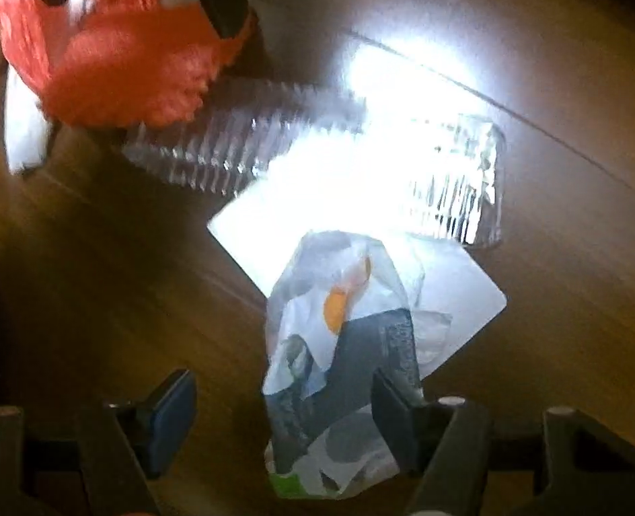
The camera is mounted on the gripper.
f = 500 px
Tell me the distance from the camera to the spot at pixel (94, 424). 8.2cm
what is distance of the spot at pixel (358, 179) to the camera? 23.2cm
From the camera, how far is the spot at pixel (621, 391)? 21.9cm
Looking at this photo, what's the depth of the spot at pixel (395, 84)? 22.6cm
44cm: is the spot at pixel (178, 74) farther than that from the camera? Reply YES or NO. NO
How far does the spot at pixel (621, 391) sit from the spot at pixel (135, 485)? 24.5cm
